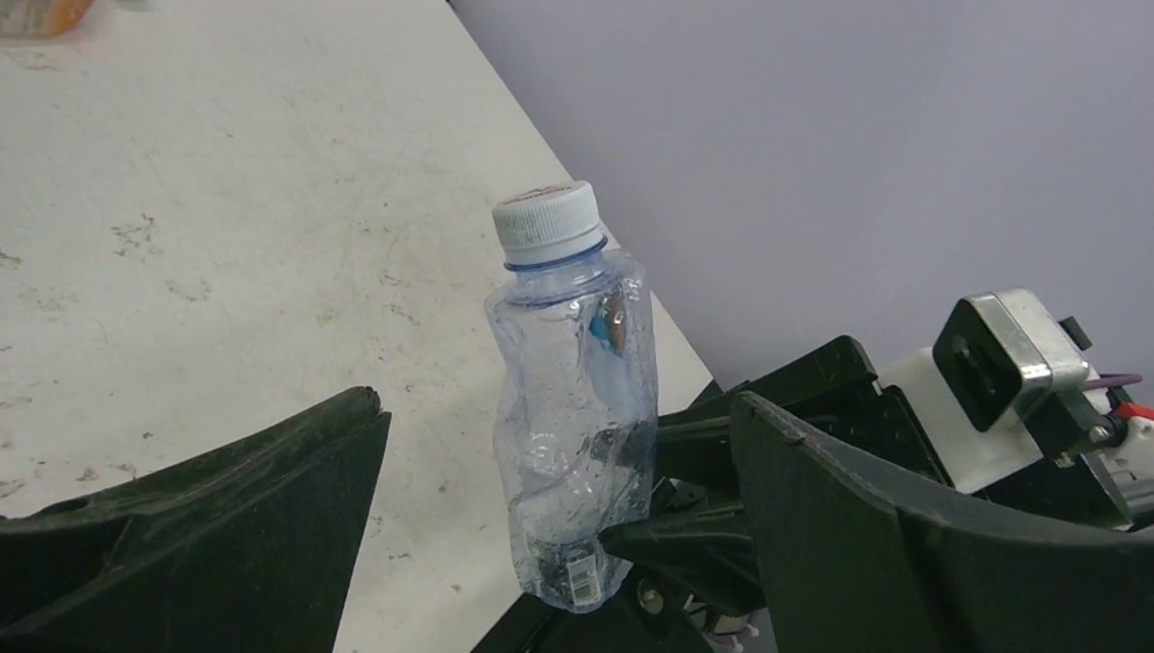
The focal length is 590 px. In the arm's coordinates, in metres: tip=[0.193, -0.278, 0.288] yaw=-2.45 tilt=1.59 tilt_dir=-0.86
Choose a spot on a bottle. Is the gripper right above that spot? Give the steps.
Bottle: pixel (570, 312)
Going straight down, the gripper lands at: (230, 621)
Offset right in the image ~ 0.007 m
Offset up in the image ~ 0.037 m
Image right, in the arm's axes = (cos(yaw), sin(yaw)) = (cos(-2.45), sin(-2.45)) = (-0.770, -0.638)
Image up, in the arm's axes = (-sin(yaw), cos(yaw)) = (0.638, -0.770)
Move = offset right * image right + offset up * image up = 0.007 * (-0.770, -0.638) + 0.037 * (0.638, -0.770) = (0.018, -0.033) m
New position = tip + move = (0.193, -0.278) + (0.018, -0.033) = (0.211, -0.311) m
Length of the move = sqrt(0.018**2 + (-0.033)**2) = 0.038 m
Lined up (within 0.02 m)? 0.038 >= 0.02, so no
